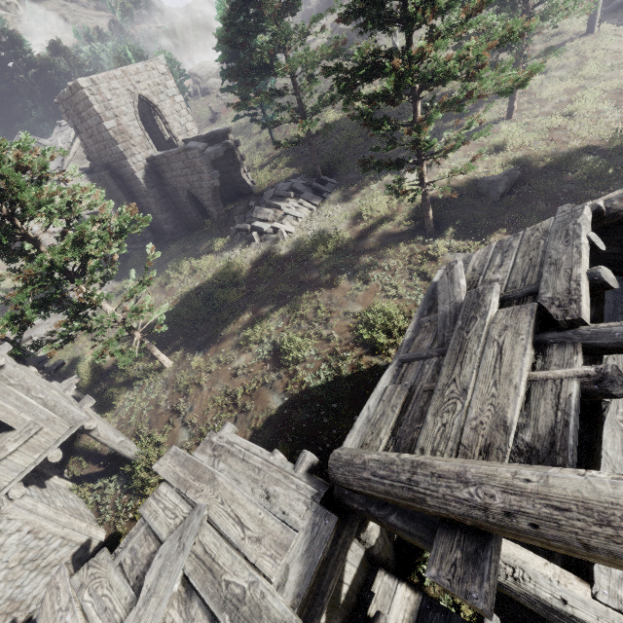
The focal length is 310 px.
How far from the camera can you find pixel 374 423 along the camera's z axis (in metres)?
4.10

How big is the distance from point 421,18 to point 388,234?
685cm

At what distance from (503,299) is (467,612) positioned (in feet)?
18.1

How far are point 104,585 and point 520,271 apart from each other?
696 centimetres

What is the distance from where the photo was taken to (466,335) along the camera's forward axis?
391 cm

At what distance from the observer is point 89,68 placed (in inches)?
2997

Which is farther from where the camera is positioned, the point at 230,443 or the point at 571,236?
the point at 230,443

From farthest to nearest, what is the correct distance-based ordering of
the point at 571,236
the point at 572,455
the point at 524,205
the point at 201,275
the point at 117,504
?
the point at 201,275
the point at 524,205
the point at 117,504
the point at 571,236
the point at 572,455

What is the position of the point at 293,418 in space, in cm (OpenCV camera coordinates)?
(-52, 310, 907)

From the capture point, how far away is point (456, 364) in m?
3.71

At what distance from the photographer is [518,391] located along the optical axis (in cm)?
300

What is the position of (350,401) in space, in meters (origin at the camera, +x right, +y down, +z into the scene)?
(1.13, 2.57, 8.89)

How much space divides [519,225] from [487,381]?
10.6 meters

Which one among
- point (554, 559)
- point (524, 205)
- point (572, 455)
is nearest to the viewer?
point (572, 455)

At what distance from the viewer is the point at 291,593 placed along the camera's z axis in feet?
10.2

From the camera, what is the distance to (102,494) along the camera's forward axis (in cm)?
1058

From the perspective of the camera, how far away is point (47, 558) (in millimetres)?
8430

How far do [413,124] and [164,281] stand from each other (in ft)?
52.4

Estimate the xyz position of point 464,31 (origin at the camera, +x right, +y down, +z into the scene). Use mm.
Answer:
(4130, -7538, 8391)

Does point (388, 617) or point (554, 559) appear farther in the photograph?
point (554, 559)

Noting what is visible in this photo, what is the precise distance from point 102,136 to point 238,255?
12.0 meters

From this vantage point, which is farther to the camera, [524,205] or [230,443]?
[524,205]

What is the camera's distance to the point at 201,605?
3326mm
